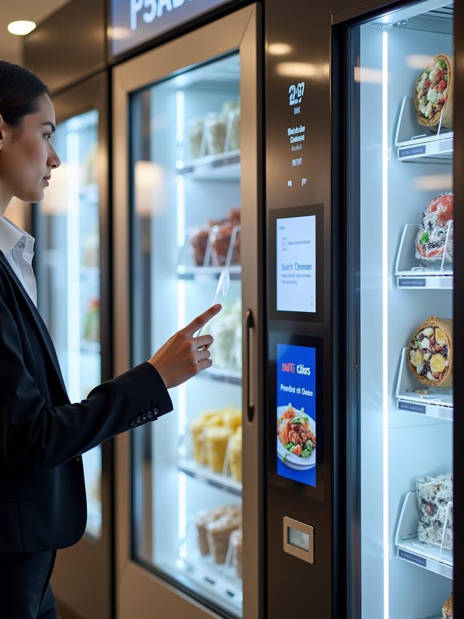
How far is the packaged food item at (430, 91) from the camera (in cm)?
175.7
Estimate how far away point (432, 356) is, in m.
1.781
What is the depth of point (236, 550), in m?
2.688
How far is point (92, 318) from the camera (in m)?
3.523
